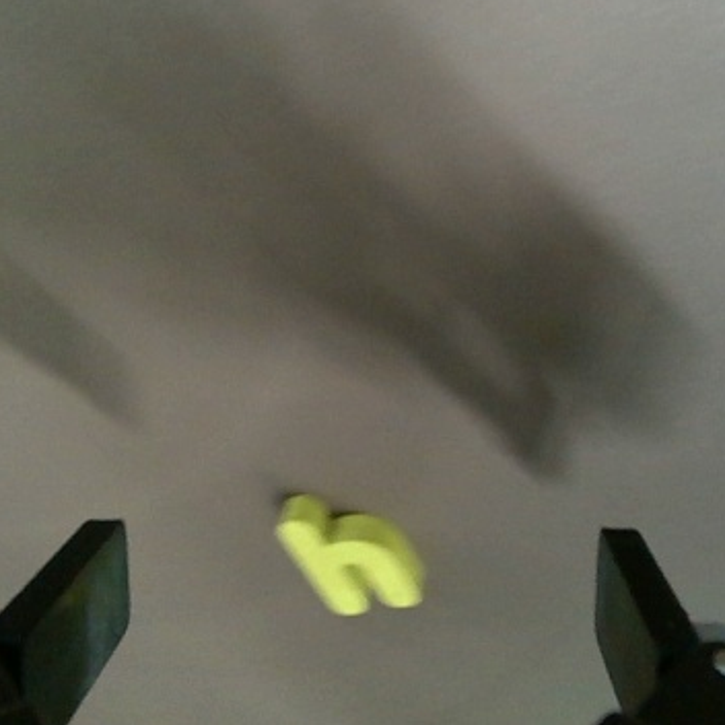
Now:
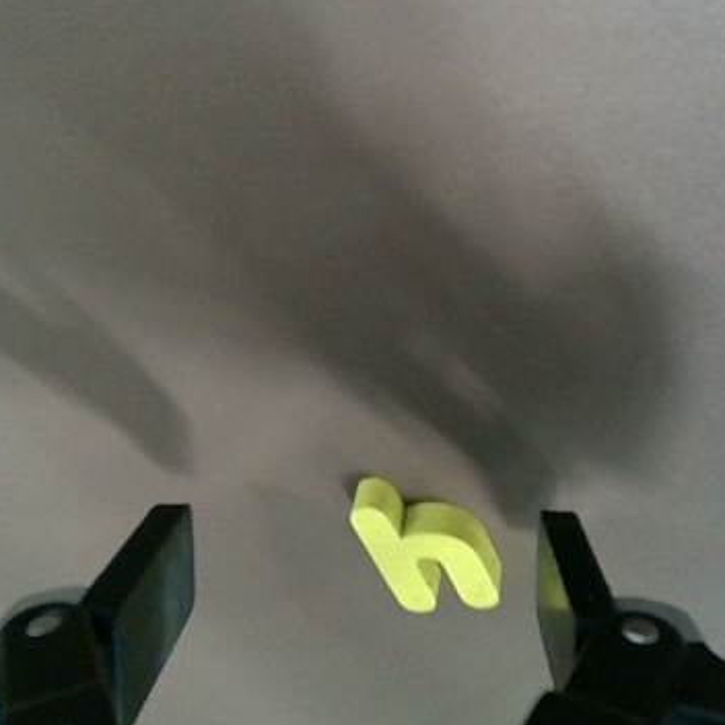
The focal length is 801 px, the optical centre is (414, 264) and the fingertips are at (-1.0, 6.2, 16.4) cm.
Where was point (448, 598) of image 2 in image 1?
[383, 602]
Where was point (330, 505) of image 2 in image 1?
[266, 516]
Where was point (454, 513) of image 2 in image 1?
[374, 522]
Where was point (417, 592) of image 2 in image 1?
[348, 594]
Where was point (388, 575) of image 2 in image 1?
[316, 582]
